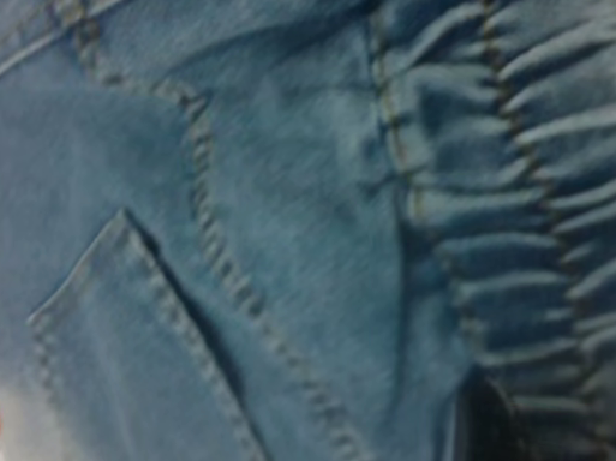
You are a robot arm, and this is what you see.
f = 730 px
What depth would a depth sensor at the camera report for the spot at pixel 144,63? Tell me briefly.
About 190 millimetres from the camera.
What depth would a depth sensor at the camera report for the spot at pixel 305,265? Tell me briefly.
About 162 millimetres from the camera.
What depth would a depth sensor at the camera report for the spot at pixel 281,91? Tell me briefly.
About 159 millimetres from the camera.
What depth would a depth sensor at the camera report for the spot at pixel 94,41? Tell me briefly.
About 201 millimetres from the camera.
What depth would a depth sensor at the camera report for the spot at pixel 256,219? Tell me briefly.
About 169 millimetres from the camera.
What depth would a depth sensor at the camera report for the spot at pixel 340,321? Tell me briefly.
About 160 millimetres from the camera.
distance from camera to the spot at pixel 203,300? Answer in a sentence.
The spot at pixel 203,300 sits about 197 millimetres away.
